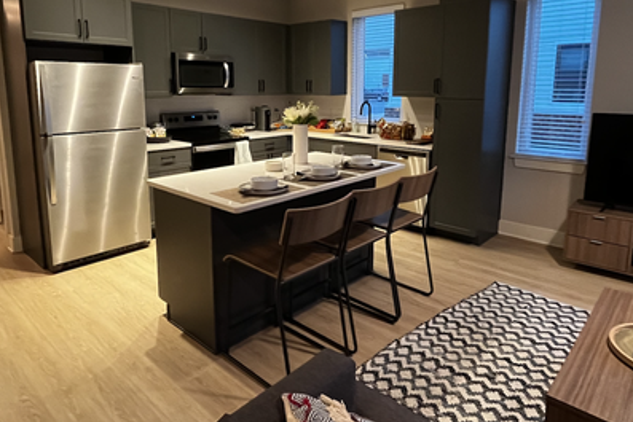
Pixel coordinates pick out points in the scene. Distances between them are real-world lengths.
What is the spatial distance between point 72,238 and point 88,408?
1.93 m

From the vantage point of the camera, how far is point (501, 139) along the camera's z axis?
457cm

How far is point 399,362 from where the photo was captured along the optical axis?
2629 mm

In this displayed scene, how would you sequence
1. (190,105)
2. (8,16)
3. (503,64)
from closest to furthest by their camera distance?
(8,16) → (503,64) → (190,105)

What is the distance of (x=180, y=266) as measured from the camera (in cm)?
277

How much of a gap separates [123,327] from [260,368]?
99 cm

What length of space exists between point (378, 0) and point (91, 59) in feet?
10.3

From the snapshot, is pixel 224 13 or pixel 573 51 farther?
pixel 224 13

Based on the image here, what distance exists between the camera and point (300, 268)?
2.44m

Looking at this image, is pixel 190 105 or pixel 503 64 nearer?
pixel 503 64

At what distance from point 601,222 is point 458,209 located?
117cm

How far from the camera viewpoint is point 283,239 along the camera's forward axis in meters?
2.23

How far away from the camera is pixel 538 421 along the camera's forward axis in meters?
2.21

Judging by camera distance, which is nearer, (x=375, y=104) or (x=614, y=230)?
(x=614, y=230)

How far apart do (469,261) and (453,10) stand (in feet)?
7.39

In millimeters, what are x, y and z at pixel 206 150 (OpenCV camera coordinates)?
(-1129, -624, 4751)

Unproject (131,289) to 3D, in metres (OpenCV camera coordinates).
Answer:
(-1.38, 0.57, 3.48)

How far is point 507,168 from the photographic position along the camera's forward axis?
4656 mm

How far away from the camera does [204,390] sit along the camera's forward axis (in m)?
2.36

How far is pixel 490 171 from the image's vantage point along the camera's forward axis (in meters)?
4.46

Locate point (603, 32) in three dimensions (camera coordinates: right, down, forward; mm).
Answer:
(2360, -1478, 3887)

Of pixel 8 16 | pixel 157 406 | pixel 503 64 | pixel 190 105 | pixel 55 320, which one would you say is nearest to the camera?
pixel 157 406

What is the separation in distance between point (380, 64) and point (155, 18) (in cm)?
254
